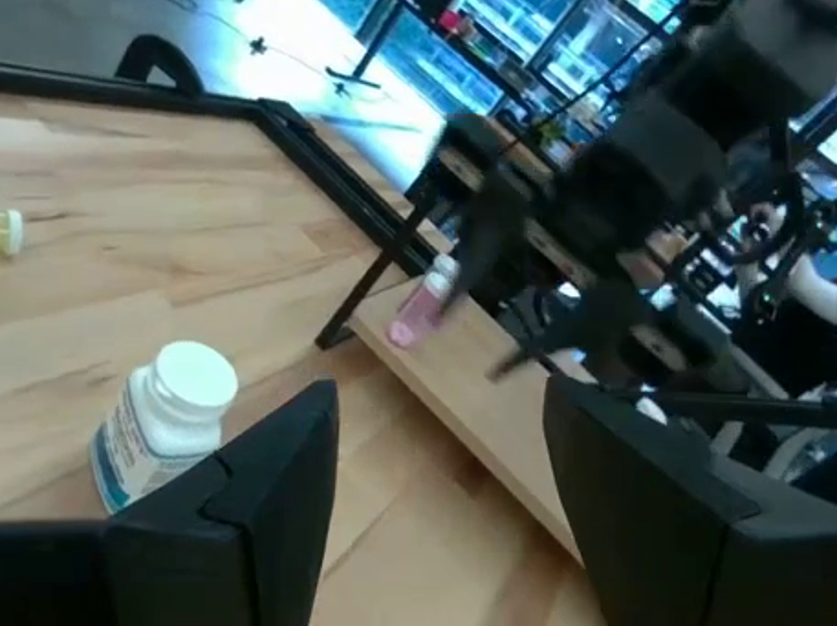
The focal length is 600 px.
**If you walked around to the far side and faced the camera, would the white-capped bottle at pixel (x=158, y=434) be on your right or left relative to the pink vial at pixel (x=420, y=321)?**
right

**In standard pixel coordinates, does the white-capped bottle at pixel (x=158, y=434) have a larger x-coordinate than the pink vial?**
no

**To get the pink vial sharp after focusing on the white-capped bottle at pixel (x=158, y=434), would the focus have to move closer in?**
no

